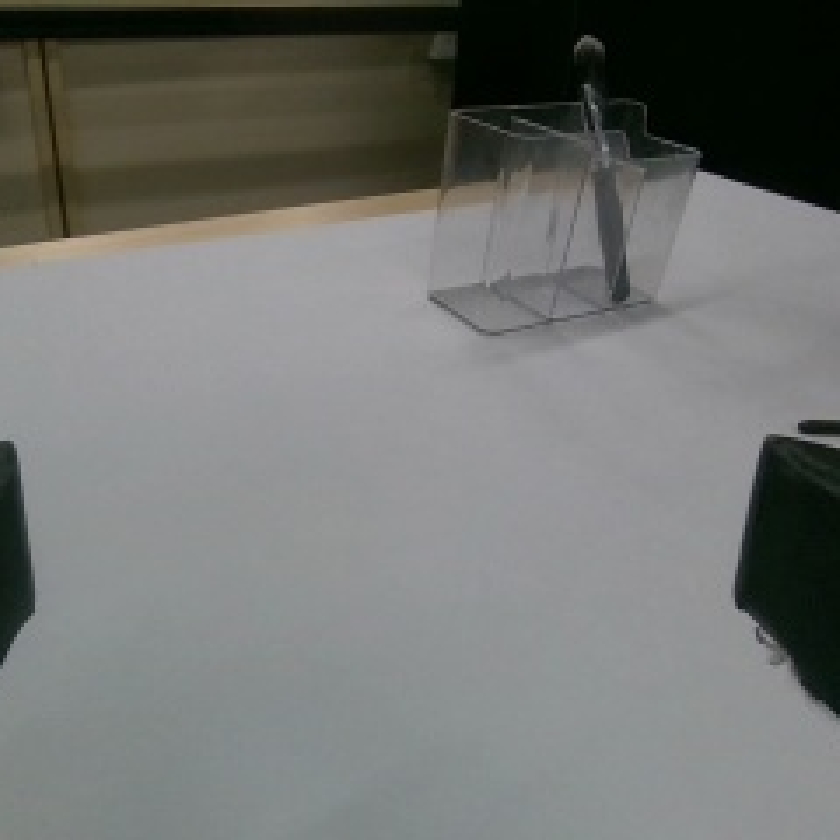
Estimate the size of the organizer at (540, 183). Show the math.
Real span ~ 13.2 cm
Opposite edges: (438, 223), (682, 209)
Span in the image = sqrt((682 - 438)**2 + (223 - 209)**2) = 244 px
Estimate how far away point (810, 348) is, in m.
0.397
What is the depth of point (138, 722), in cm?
19.5
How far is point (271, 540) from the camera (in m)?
0.256
